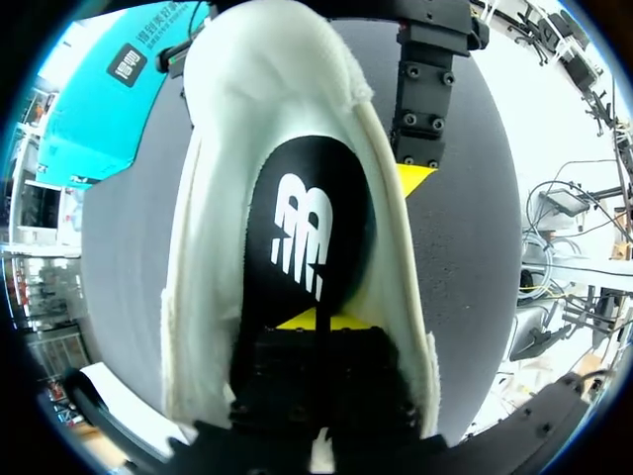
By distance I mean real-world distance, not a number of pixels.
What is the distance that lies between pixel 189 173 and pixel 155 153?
17.7 centimetres

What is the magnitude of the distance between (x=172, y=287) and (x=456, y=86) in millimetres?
243

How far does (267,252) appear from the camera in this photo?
0.366 ft

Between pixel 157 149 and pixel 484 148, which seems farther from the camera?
pixel 157 149

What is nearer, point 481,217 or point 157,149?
point 481,217

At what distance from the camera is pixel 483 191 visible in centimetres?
12.1

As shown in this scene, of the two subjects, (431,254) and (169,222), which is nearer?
(431,254)

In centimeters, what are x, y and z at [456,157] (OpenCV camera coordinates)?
(9.8, -5.4, 12.5)

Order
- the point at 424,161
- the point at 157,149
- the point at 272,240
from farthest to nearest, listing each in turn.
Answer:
the point at 157,149 > the point at 272,240 > the point at 424,161

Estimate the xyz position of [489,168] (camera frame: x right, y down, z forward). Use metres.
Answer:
(0.131, -0.049, 0.121)

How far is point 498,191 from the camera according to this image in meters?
0.119

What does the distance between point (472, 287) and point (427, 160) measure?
106 mm

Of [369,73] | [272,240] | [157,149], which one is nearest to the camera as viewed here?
[272,240]

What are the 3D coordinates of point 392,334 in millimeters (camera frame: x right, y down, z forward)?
(28, 42, 73)

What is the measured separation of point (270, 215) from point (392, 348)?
0.087 m

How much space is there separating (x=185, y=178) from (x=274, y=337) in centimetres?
7.3

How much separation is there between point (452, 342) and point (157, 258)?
26.7cm

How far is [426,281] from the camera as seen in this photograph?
12.4cm

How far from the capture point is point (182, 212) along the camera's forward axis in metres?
0.066

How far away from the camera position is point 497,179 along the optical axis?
11.9cm

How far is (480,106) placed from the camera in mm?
122

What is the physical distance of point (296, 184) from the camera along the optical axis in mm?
104

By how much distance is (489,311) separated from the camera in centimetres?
11.6
